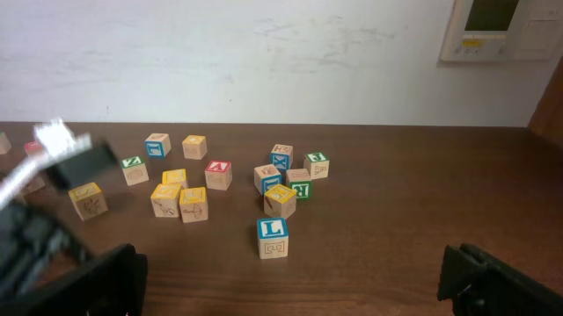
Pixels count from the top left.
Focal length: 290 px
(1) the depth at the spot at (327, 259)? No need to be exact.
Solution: 31 cm or so.
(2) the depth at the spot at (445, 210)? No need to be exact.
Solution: 38 cm or so.
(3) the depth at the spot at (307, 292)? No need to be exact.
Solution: 27 cm or so.
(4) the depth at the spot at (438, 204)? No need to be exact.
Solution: 39 cm or so.
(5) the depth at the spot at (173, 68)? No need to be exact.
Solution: 57 cm or so.
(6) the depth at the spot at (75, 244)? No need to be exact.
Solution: 19 cm or so.
